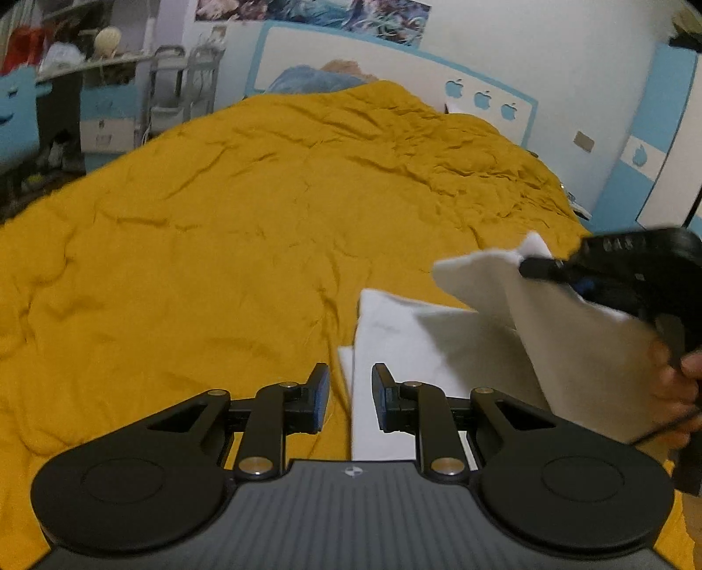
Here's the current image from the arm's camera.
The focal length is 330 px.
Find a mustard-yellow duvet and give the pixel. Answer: (245, 228)
